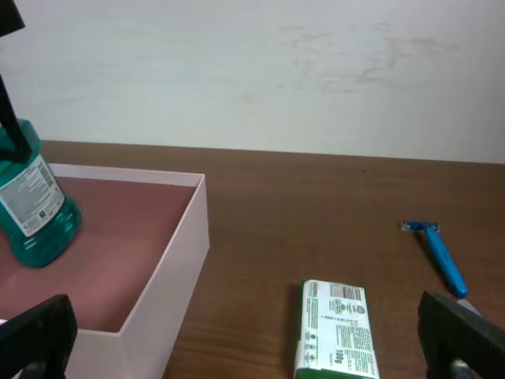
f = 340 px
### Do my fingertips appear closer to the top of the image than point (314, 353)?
yes

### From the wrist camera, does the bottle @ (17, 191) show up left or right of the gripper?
left

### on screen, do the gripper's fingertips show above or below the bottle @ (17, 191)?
below

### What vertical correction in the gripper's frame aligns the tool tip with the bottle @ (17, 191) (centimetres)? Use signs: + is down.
5.6

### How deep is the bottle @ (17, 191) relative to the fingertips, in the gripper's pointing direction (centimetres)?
19.8

